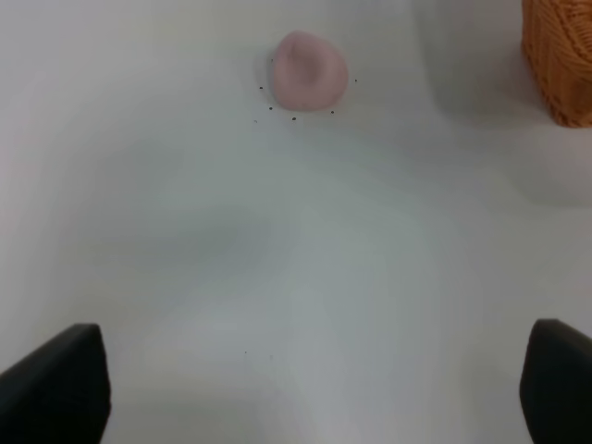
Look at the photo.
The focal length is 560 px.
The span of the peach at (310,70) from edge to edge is 6.9 cm.
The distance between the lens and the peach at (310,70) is 48.3 cm.
